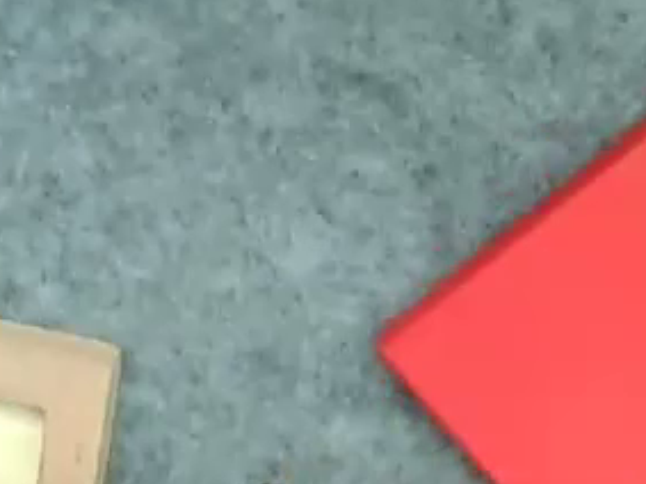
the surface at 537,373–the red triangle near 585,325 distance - 0.011 m
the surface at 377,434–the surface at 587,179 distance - 0.055 m
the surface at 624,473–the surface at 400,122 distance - 0.067 m
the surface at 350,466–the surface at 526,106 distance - 0.067 m
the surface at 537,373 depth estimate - 0.160 m
